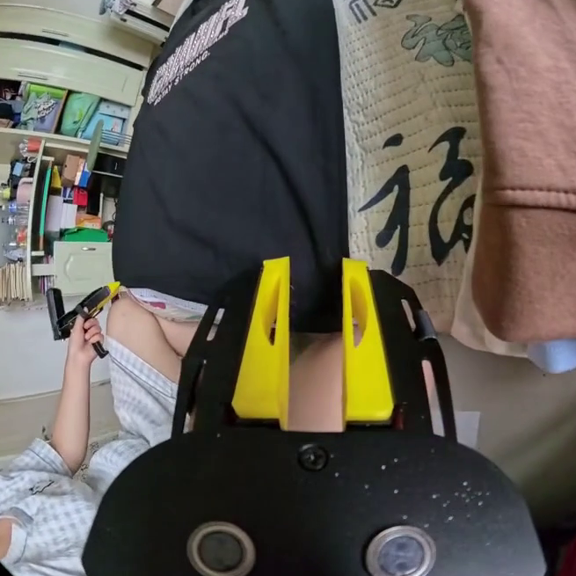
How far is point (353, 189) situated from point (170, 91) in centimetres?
49.4

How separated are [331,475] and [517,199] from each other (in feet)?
0.37

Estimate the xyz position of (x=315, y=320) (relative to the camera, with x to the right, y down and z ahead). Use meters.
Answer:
(0.025, 0.030, 0.227)

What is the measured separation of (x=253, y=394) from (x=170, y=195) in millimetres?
385

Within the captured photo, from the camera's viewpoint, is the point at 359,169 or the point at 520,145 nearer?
the point at 520,145

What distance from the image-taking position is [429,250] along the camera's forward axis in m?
0.16

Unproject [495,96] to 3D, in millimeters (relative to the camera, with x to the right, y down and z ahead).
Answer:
(87, -81, 60)

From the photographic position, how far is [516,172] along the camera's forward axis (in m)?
0.06

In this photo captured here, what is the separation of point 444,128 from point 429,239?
0.09 meters

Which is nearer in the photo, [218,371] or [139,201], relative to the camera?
[218,371]

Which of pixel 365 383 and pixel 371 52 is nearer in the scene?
pixel 365 383

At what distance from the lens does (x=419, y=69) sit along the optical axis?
0.453 feet

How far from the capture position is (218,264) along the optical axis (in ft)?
0.96

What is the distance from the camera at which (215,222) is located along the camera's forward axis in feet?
0.95

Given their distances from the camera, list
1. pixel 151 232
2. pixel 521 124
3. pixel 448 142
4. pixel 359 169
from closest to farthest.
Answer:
pixel 521 124 < pixel 448 142 < pixel 359 169 < pixel 151 232

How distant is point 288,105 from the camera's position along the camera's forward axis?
0.22 m

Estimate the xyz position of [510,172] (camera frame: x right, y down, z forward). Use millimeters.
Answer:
(88, -45, 65)

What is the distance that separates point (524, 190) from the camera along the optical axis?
0.06m

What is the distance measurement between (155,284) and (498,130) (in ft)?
1.61

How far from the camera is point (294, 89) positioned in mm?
210

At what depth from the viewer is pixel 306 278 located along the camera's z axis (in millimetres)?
222

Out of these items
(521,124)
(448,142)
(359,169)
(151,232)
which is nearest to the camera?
(521,124)

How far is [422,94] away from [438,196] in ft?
0.30
